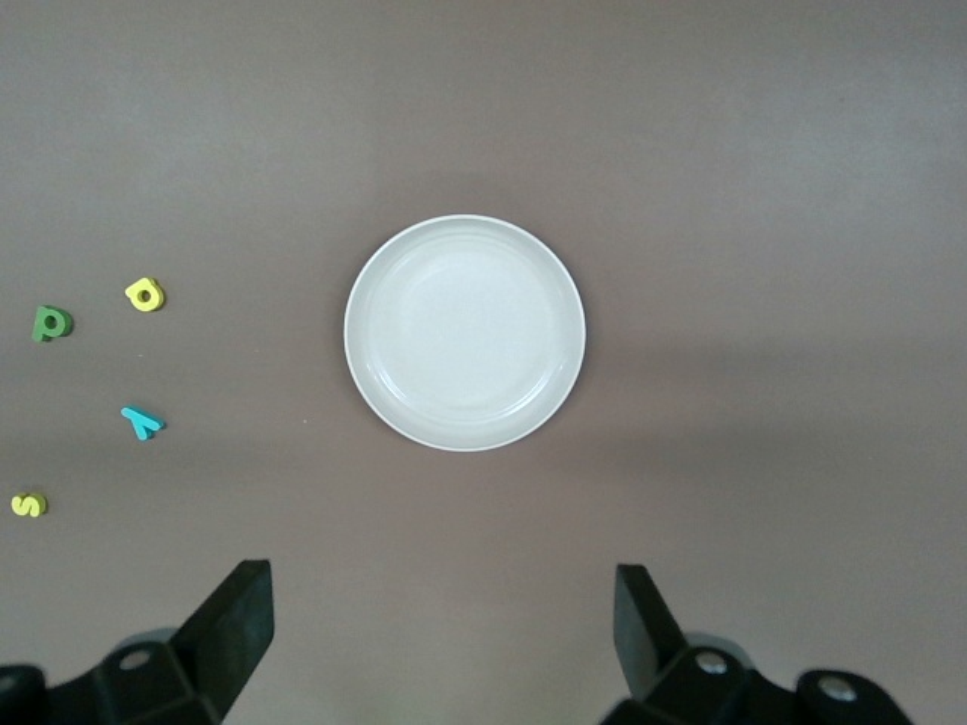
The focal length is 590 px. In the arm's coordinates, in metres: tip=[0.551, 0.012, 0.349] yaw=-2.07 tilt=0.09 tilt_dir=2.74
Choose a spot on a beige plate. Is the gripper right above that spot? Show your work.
Beige plate: pixel (463, 331)
Going straight down, the gripper lands at: (467, 352)
Gap right in the picture ≈ -0.003 m
Gap up in the picture ≈ 0.018 m
Picture right, in the arm's axes = (cos(yaw), sin(yaw)) = (cos(-2.07), sin(-2.07)) = (-0.479, -0.878)
Picture up, in the arm's axes = (-sin(yaw), cos(yaw)) = (0.878, -0.479)
Move = gap right × picture right + gap up × picture up = -0.003 × (-0.479, -0.878) + 0.018 × (0.878, -0.479) = (0.017, -0.006) m
New position = tip + move = (0.551, 0.012) + (0.017, -0.006) = (0.568, 0.006) m
Distance to move = √(0.017² + (-0.006)²) = 0.018 m
Lined up (within 0.02 m)? 0.018 < 0.02, so yes
